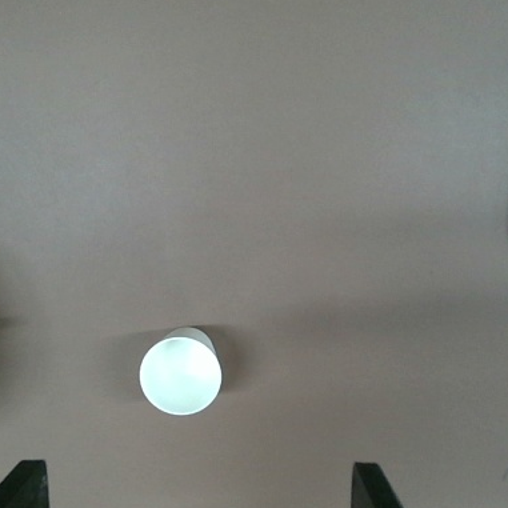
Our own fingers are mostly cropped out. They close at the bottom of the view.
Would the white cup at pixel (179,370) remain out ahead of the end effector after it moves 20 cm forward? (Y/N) Y
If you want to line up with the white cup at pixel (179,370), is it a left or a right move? I'm going with left.
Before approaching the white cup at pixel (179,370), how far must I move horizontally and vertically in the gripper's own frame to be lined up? The gripper should go 4.1 cm left and 3.8 cm down.
